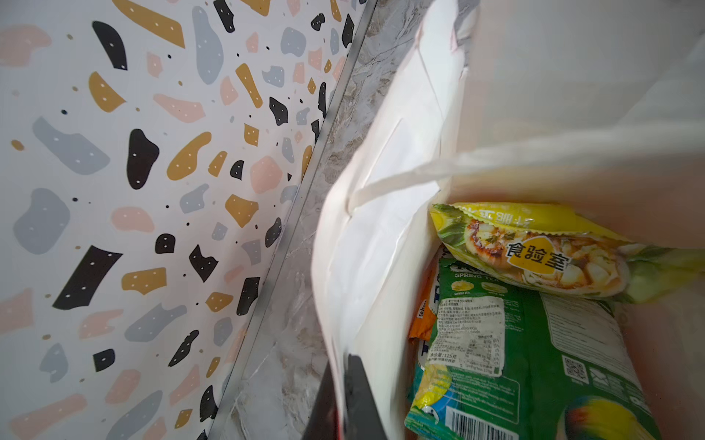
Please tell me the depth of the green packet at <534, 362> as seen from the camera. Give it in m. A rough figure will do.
0.15m
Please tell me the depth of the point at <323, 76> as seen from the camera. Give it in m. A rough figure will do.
0.44m
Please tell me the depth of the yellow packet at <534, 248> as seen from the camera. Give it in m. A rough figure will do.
0.15m
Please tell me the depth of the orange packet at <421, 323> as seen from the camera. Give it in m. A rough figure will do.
0.20m
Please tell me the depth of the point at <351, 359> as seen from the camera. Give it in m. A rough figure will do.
0.08m
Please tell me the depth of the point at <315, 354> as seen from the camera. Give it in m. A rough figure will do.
0.32m
